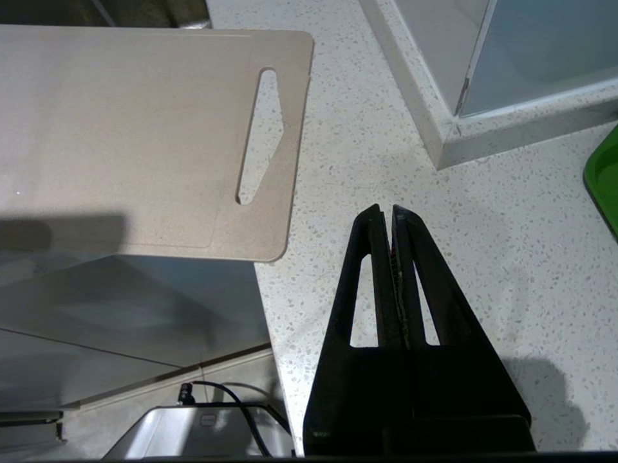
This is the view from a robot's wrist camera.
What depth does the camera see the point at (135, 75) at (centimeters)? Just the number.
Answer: 43.1
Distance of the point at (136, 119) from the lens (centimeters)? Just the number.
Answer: 40.9
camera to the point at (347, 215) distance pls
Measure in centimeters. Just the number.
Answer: 35.1
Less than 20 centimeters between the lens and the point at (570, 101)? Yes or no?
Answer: no
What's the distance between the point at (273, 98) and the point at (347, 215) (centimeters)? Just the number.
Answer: 14.4
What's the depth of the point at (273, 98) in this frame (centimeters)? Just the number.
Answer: 40.5
